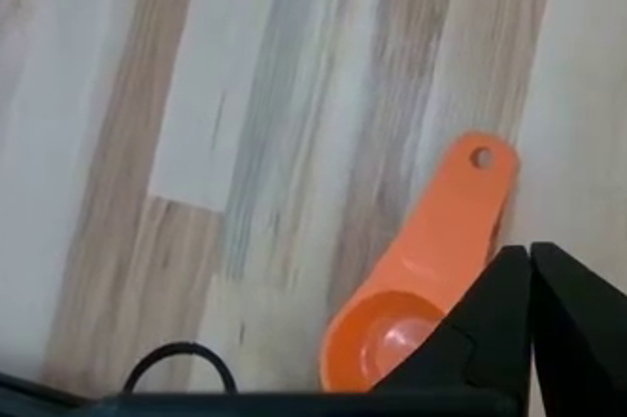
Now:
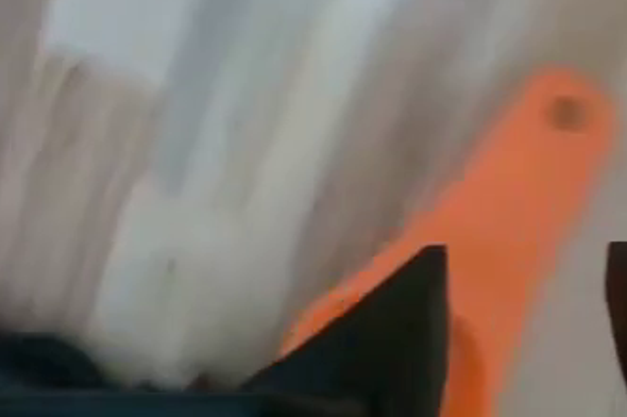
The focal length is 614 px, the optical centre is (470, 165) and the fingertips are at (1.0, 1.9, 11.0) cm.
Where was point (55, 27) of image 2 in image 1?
[155, 181]
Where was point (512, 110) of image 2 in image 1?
[447, 161]
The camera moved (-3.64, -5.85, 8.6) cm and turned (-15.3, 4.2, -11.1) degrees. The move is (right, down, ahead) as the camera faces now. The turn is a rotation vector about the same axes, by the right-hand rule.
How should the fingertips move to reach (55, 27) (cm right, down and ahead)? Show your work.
Match in image 1: (155, 181)
Lens distortion: small
With the camera's turn undone = (155, 181) rotated by (15.3, -4.2, 11.1) degrees = (100, -60)
Shift in y = -60 - 27 = -87 px
Pixels from centre = -60 - 165 = -225 px
Depth = (focal length * move down - pixels from centre * move ahead) / shift = (614 * (-5.85) - (-225) * 8.6) / (-87) = (-3591.9 - (-1935)) / (-87) = -1656.9 / (-87) = 19.0 cm
Right of the camera ~ -13.0 cm
Down from the camera ~ -4.3 cm
Offset = (right, down, depth) - fingertips = (-13.0, -4.3, 19.0) - (1.0, 1.9, 11.0) = (-14.0, -6.2, 8.0) cm
Is that point where the fingertips would close? no
